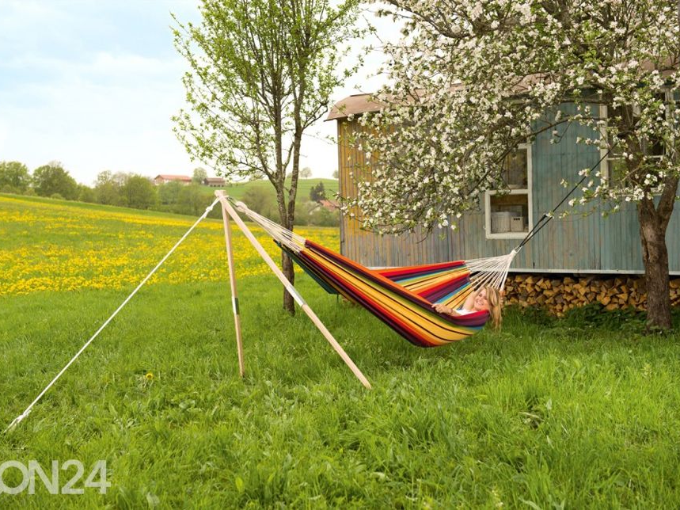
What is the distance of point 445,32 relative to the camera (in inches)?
262

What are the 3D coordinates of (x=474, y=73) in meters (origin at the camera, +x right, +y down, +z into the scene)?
(1.47, -1.99, 6.33)

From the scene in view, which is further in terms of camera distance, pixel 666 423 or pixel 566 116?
pixel 566 116

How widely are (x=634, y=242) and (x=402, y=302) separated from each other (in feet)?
14.2

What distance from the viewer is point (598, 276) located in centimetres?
835

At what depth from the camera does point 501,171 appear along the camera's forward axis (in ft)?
24.8

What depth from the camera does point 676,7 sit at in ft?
20.7

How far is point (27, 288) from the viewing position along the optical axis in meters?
11.7

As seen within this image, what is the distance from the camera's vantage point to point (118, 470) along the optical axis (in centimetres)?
328

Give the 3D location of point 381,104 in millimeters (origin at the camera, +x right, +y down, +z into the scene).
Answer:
(599, -2144, 8256)

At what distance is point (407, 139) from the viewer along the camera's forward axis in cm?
697

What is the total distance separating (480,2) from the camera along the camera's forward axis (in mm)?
5994

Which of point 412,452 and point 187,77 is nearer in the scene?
point 412,452

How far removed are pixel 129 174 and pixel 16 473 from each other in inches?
1937

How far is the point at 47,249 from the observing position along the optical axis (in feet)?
54.8

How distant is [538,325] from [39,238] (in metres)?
16.3

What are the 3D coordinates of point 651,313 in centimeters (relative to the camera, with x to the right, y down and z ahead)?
(369, 70, 688)

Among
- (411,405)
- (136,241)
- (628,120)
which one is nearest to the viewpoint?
(411,405)

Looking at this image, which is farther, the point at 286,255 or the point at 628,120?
the point at 286,255

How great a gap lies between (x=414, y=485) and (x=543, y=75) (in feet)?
19.0

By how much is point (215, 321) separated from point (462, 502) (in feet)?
18.1

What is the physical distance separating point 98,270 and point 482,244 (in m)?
9.54

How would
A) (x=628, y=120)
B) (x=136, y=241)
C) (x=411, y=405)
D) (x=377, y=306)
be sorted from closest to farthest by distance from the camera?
(x=411, y=405) → (x=377, y=306) → (x=628, y=120) → (x=136, y=241)
